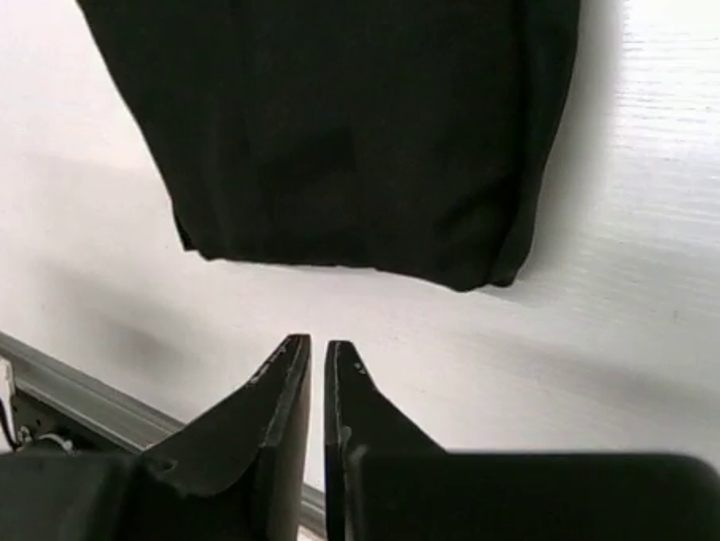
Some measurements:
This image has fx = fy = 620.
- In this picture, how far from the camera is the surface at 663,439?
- 267 mm, roughly.
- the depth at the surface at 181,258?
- It's roughly 414 mm from the lens.
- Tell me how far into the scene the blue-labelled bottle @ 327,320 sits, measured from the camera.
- The camera can't see the blue-labelled bottle from here.
